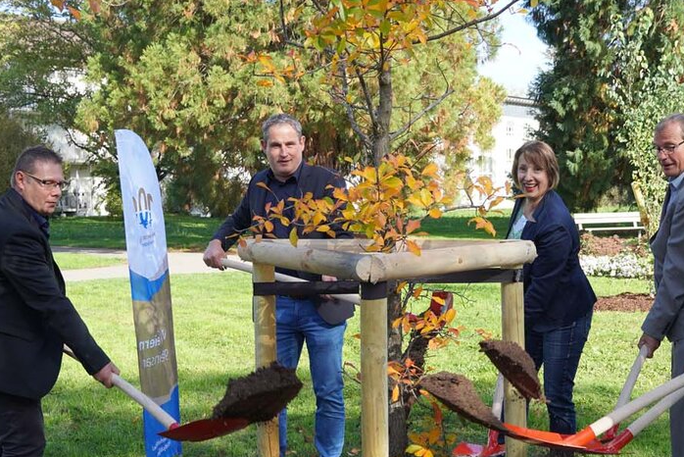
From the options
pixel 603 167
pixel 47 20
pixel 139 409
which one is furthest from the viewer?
pixel 47 20

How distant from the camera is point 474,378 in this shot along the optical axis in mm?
8541

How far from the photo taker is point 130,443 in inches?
269

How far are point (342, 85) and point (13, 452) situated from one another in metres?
2.21

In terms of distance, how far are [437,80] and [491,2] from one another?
20.1 m

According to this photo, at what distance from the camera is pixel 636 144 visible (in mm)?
15943

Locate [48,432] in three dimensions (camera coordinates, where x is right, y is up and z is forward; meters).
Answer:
(-2.09, -1.46, 7.09)

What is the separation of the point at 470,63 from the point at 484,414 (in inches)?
753

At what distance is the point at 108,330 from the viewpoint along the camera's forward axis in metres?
11.6

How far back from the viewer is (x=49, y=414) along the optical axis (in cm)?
763

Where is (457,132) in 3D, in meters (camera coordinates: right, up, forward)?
(0.61, 0.50, 5.22)

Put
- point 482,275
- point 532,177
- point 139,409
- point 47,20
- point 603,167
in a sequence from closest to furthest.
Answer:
point 482,275
point 532,177
point 139,409
point 603,167
point 47,20

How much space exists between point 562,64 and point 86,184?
40.2 m

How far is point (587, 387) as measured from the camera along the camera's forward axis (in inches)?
315

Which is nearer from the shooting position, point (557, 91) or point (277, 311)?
point (277, 311)

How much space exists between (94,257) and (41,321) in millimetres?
17056

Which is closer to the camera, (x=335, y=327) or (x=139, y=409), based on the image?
(x=335, y=327)

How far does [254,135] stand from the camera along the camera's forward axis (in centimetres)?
2375

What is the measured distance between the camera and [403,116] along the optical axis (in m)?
21.2

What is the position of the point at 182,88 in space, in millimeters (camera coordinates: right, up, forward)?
(-3649, 3194, 23382)

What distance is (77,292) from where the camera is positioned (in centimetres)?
1485

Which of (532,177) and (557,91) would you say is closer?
(532,177)

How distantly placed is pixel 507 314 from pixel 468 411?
23.9 inches
